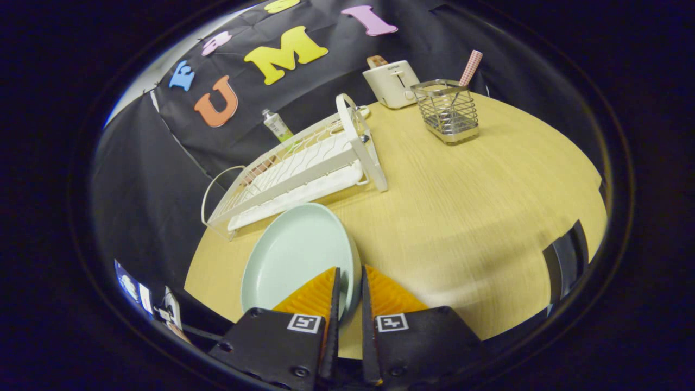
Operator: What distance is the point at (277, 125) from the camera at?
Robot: 51.1 cm.
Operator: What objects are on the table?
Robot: Plate, dish rack, bottle, toaster, wire basket
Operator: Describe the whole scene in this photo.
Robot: A gripper with orange-lined fingers is at a pale green plate on a light wood table. A white dish rack, a bottle, a toaster and a wire basket are also on the table. Behind it, colourful letters are stuck on a black backdrop.
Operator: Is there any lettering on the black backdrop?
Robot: Yes, there is.
